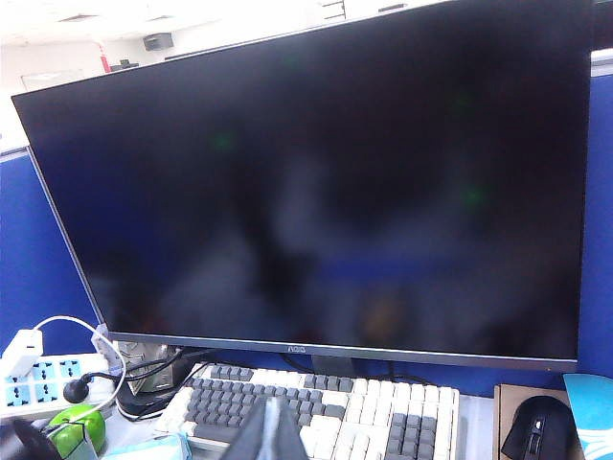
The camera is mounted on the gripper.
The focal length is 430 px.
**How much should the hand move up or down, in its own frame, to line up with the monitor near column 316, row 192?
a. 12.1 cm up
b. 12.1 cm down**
b. 12.1 cm down

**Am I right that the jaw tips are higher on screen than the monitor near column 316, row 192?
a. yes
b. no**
b. no

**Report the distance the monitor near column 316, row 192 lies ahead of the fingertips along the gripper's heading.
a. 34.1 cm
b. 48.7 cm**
a. 34.1 cm

